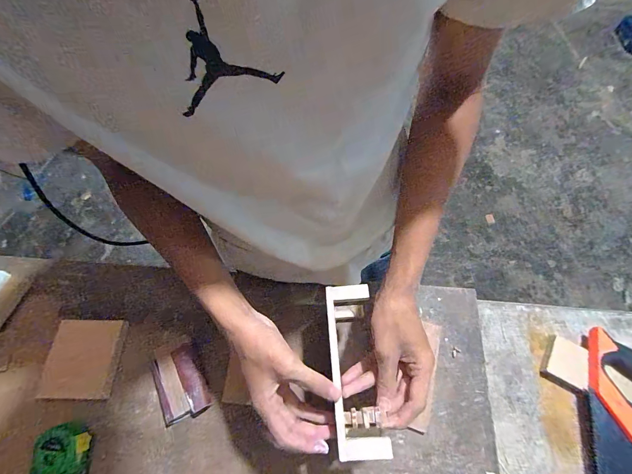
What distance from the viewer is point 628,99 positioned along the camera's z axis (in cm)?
188.2

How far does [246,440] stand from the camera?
1.461 feet

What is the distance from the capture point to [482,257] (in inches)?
57.30

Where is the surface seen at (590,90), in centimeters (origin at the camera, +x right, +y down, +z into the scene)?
(167.6, -89.7, 192.1)

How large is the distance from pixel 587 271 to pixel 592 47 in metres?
1.646

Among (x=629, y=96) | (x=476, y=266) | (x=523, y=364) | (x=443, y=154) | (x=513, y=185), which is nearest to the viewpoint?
(x=443, y=154)

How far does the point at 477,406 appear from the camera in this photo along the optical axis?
445 millimetres

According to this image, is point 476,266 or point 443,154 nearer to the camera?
point 443,154

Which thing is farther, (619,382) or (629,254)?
(629,254)

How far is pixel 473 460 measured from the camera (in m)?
0.419

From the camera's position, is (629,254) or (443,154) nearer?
(443,154)

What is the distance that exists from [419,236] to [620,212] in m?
1.788

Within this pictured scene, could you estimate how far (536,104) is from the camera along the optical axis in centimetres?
189.0

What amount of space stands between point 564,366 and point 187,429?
57.8 cm

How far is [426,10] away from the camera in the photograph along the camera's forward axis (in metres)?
0.190

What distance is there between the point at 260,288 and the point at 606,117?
2.364 meters

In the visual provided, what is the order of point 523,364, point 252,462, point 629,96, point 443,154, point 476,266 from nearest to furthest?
point 443,154, point 252,462, point 523,364, point 476,266, point 629,96

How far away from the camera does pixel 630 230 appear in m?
1.488

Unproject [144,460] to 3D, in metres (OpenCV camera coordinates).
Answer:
(-0.244, 0.317, 0.444)

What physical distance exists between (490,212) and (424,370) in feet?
4.874

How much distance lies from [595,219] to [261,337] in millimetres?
1844

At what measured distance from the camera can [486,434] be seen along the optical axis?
1.417ft

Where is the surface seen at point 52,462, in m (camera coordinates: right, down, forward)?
(-0.357, 0.305, 0.421)
